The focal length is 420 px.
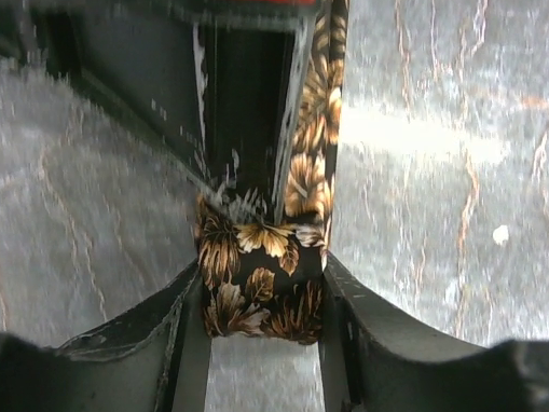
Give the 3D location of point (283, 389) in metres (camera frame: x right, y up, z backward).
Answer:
(0.003, -0.072, -0.164)

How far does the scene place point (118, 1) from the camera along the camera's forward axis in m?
0.08

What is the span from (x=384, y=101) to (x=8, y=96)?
137mm

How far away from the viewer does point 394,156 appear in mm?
162

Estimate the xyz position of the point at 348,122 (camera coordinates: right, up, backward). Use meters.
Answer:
(0.028, 0.031, -0.159)

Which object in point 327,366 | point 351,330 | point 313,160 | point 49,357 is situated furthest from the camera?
point 313,160

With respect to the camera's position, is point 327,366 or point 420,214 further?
point 420,214

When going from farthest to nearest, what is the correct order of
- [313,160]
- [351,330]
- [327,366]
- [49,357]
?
1. [313,160]
2. [327,366]
3. [351,330]
4. [49,357]

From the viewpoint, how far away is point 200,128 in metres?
0.12

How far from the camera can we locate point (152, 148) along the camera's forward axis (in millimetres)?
120

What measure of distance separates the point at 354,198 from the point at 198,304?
77 millimetres

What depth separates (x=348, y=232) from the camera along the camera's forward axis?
0.16 metres

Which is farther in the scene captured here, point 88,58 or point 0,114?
point 0,114

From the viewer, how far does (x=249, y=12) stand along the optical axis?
3.10 inches

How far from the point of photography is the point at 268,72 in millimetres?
104

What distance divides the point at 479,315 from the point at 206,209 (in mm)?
116

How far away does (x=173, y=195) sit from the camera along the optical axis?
0.511 feet

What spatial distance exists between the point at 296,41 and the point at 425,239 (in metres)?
0.11

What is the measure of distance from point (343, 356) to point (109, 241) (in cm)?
10.2

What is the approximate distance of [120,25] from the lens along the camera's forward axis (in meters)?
0.10

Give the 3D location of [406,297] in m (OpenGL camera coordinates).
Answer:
(0.051, -0.036, -0.166)

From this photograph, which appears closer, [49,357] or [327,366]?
[49,357]

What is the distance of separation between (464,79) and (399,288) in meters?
0.08
